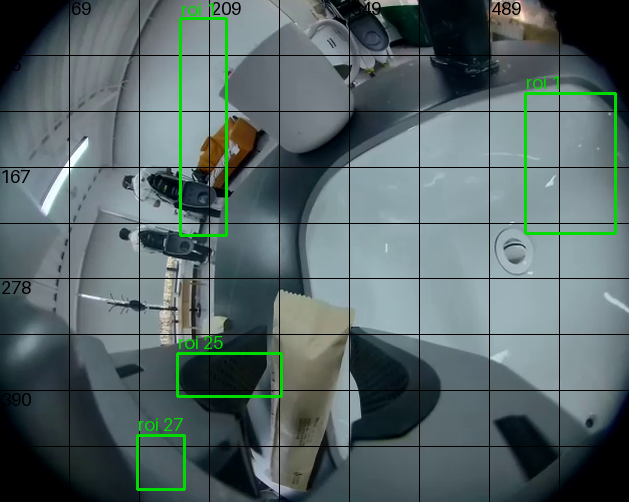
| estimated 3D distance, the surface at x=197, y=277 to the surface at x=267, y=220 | 362.6 cm. |
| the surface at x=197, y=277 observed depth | 274.4 cm. |
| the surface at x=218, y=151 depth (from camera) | 214.9 cm. |
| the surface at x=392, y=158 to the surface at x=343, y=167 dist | 4.1 cm. |
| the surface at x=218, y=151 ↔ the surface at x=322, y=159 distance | 315.5 cm. |
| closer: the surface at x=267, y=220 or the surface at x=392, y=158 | The surface at x=392, y=158. |
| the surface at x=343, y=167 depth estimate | 12.1 cm. |
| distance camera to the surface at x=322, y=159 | 12.8 cm. |
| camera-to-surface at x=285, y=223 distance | 13.9 cm. |
